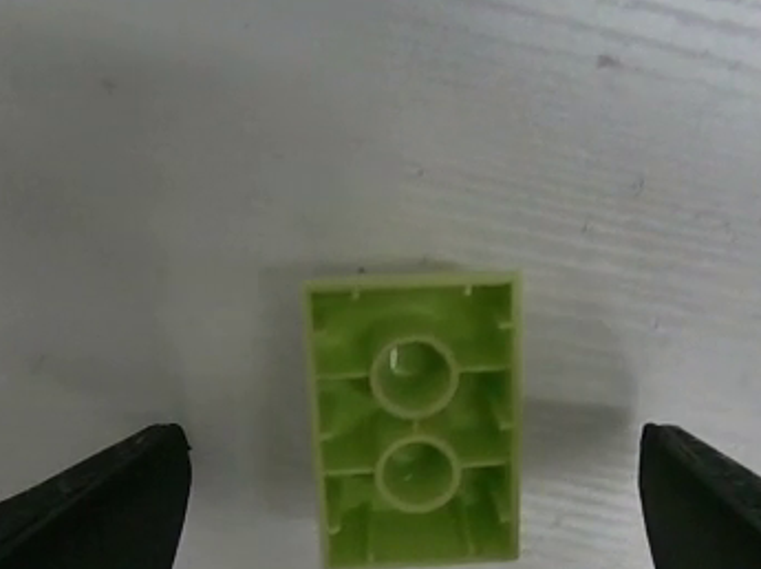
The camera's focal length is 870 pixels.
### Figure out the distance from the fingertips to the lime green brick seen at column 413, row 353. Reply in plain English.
The lime green brick seen at column 413, row 353 lies roughly 2.4 cm from the fingertips.

